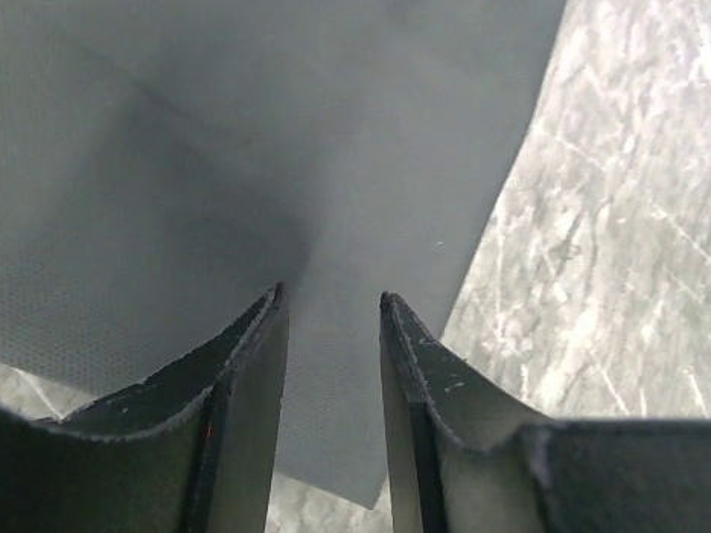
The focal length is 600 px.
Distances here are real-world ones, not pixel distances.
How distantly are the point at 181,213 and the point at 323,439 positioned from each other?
0.291 feet

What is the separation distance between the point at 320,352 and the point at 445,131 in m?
0.095

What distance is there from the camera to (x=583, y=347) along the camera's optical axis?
26.7 cm

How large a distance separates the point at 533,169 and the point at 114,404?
0.681 ft

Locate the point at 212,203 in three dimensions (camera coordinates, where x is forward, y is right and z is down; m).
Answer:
(0.182, -0.044, -0.020)

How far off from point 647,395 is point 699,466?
0.292m

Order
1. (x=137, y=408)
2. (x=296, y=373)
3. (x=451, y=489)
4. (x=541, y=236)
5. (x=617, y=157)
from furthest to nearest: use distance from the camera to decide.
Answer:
(x=617, y=157) → (x=541, y=236) → (x=296, y=373) → (x=137, y=408) → (x=451, y=489)

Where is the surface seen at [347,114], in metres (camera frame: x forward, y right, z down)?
(0.203, -0.003, -0.052)

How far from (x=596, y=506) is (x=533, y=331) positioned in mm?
230

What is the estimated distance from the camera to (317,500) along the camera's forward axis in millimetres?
207

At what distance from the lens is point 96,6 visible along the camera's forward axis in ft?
0.535

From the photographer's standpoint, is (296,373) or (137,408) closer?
(137,408)

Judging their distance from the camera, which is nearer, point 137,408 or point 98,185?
point 137,408

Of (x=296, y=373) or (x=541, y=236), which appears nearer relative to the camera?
(x=296, y=373)

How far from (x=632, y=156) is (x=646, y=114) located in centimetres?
2.3

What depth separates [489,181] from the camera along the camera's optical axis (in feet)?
0.773

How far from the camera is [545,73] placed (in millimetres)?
249

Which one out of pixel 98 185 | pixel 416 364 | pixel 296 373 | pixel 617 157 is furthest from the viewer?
pixel 617 157

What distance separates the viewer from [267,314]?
12.6 centimetres

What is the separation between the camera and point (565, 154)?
25.7 centimetres

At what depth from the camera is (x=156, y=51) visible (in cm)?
17.1

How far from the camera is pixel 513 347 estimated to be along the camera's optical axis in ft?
0.809

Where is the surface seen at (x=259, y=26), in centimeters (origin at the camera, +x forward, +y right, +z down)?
(18.6, -3.1, -7.7)
